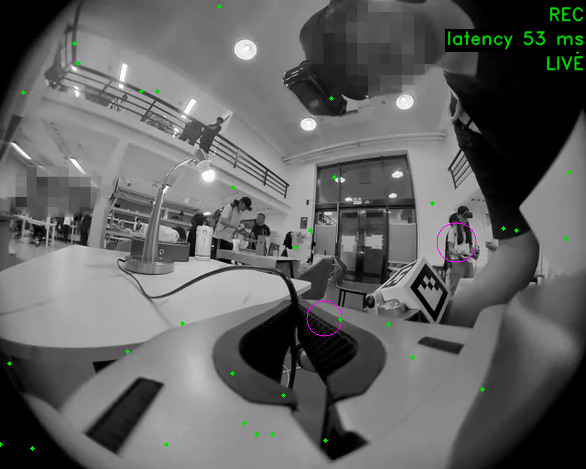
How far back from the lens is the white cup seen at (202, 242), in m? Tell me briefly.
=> Approximately 0.62 m.
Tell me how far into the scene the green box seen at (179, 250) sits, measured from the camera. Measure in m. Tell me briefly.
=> 0.48 m from the camera.
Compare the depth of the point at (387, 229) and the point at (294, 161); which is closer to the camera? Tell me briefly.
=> The point at (387, 229), by the look of it.
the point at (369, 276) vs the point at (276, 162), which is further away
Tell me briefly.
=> The point at (276, 162).
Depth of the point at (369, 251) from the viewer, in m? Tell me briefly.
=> I'd say 3.88 m.
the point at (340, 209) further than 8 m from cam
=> no
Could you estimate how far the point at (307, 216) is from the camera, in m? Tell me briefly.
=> It's 4.80 m away.
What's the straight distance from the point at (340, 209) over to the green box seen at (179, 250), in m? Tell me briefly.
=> 4.65 m
